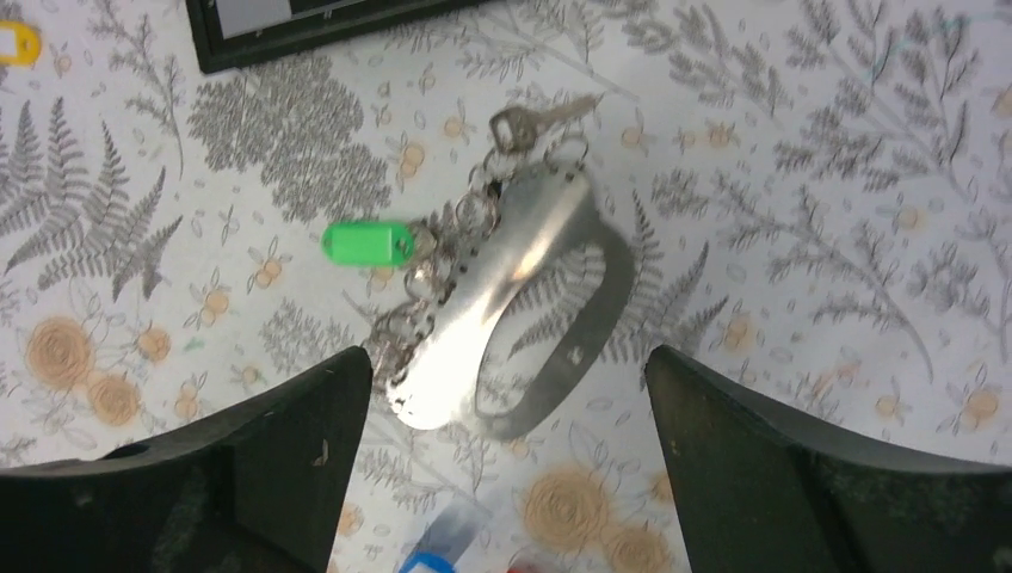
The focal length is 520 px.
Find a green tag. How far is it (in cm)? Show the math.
Location: (363, 244)
Endpoints: (321, 244), (413, 244)
Span in pixels = 413 - 321 = 92 px
True span ≈ 4.9 cm
Distance from the camera = focal length * true span / span in pixels = 520 * 4.9 / 92 = 27.7 cm
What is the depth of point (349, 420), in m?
0.125
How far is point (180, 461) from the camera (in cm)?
6.8
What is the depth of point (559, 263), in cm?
25.7
